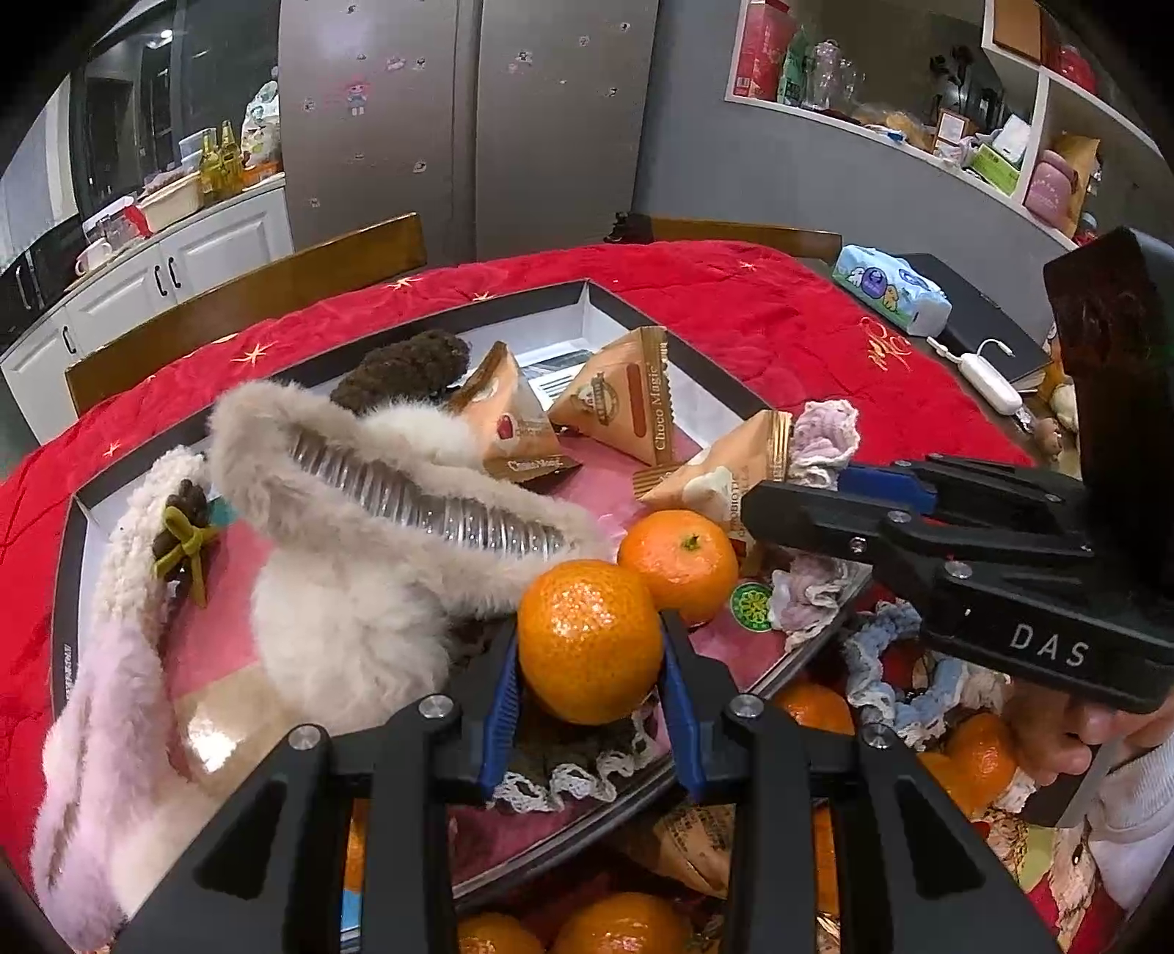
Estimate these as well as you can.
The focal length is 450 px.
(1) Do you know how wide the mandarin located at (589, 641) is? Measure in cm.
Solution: 3.3
